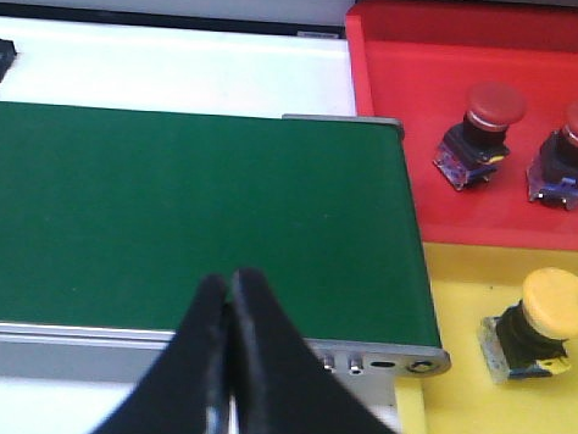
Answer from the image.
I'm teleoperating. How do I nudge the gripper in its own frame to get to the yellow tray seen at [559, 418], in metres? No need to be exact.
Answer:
0.18 metres to the right; 0.19 metres down; 0.17 metres forward
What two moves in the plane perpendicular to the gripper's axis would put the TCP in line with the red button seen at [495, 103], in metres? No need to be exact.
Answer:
0.17 metres to the right; 0.04 metres down
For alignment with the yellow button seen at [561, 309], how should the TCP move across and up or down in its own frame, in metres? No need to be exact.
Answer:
0.16 metres to the right; 0.11 metres down
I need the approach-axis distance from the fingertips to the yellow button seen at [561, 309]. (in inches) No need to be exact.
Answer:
6 inches
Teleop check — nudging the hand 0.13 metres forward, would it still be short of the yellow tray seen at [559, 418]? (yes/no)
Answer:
yes
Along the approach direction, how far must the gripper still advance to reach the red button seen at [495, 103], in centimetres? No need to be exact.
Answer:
28 centimetres
